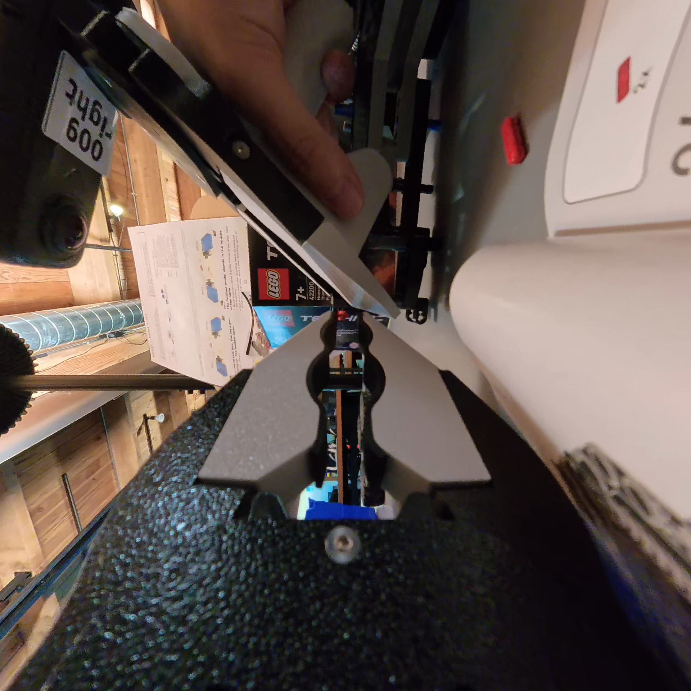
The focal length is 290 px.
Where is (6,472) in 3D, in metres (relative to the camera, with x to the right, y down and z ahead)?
(-2.413, 0.901, 2.064)

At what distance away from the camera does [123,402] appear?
3399mm

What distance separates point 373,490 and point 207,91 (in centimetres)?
36.9

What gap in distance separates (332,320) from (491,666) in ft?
0.344

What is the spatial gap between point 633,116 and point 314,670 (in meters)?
0.100

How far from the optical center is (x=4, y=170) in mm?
101

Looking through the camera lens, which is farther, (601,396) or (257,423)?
(257,423)

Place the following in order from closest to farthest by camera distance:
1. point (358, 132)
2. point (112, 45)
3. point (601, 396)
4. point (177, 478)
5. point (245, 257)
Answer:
point (601, 396) → point (177, 478) → point (112, 45) → point (358, 132) → point (245, 257)

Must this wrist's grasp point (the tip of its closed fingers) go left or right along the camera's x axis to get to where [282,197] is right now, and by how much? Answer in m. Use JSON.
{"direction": "left", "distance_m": 0.024}

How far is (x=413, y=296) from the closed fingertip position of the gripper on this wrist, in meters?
0.040

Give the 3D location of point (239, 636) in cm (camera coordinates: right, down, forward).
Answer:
(-1.5, 4.0, 4.0)

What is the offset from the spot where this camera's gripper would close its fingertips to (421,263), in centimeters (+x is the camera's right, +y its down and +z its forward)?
(4.0, -2.9, 0.1)

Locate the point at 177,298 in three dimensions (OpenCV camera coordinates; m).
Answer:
(-0.309, -0.087, 0.533)

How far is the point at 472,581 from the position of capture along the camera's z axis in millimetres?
46

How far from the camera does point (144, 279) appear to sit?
588 millimetres

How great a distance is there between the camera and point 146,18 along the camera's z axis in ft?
12.243

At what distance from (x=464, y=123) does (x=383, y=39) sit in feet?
0.181

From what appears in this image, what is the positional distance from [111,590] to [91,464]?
4291 mm

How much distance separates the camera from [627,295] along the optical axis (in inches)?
1.41

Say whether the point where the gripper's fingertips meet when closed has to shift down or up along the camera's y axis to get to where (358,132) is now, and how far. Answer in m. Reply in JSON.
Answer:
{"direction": "up", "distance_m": 0.093}

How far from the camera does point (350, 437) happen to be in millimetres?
2030

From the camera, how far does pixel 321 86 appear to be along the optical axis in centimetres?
13.1

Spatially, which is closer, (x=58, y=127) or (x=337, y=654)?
(x=337, y=654)

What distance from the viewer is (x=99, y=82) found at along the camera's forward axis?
11.4 centimetres

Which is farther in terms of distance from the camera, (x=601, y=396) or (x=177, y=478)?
(x=177, y=478)

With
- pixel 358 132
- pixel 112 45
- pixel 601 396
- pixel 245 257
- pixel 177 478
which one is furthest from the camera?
pixel 245 257

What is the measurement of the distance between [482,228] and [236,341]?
1.440 feet
